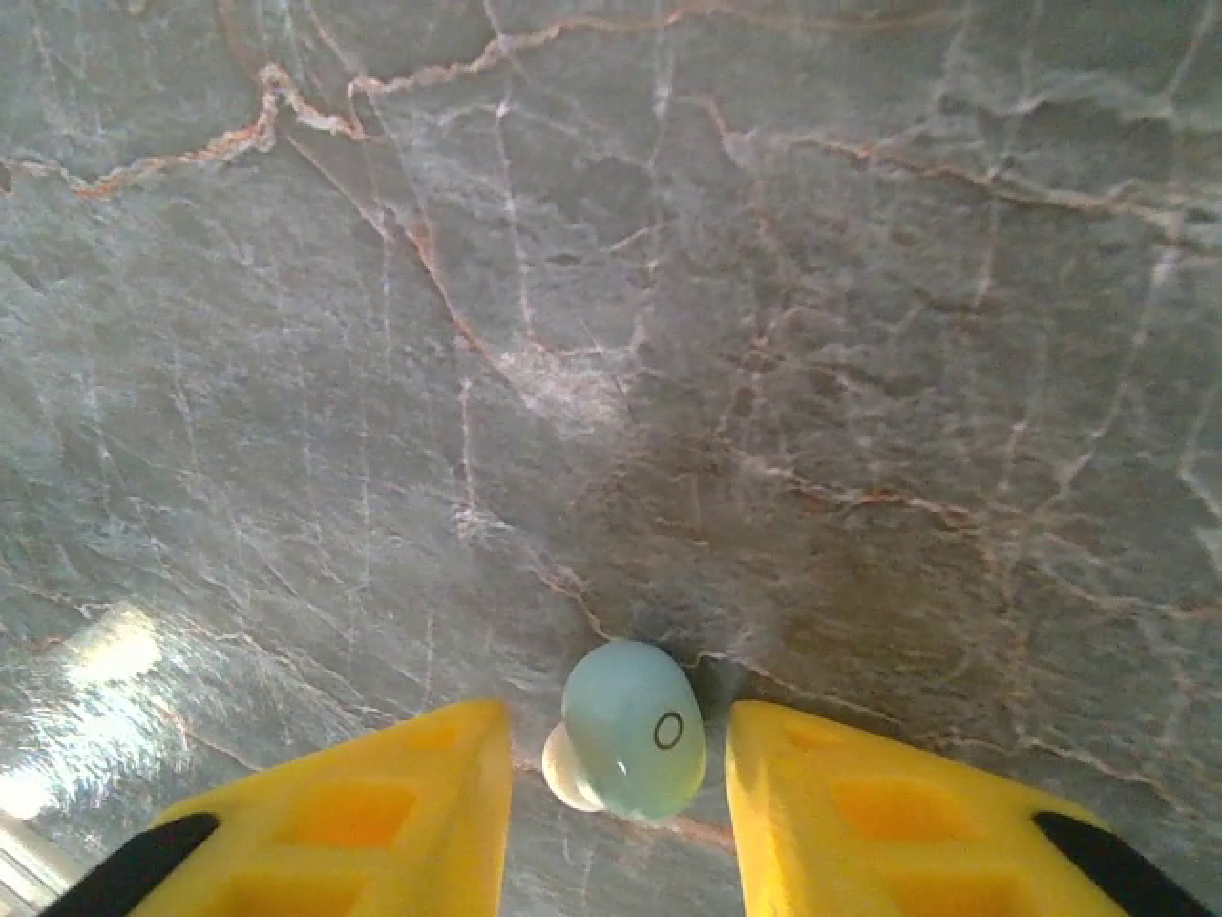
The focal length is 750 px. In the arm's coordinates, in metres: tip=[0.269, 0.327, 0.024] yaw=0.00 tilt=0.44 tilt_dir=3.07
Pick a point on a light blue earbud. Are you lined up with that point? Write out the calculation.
Light blue earbud: at (625, 753)
Spot straight below the gripper: (621, 733)
Error right in the picture ≈ 0.004 m
Error up in the picture ≈ 0.006 m (as if seen from straight overhead; perspective puts the point's pixel below the landing spot)
Picture right, in the arm's axes = (cos(yaw), sin(yaw)) = (cos(0.00), sin(0.00)) = (1.000, 0.000)
Picture up, in the arm's axes = (-sin(yaw), cos(yaw)) = (0.000, 1.000)
Move = error right * picture right + error up * picture up = 0.004 * (1.000, 0.000) + 0.006 * (0.000, 1.000) = (0.004, 0.006) m
Goal = tip + move = (0.269, 0.327) + (0.004, 0.006) = (0.273, 0.333) m
Length of the move = sqrt(0.004^2 + 0.006^2) = 0.007 m
Lined up (within 0.02 m)? 0.007 < 0.02, so yes
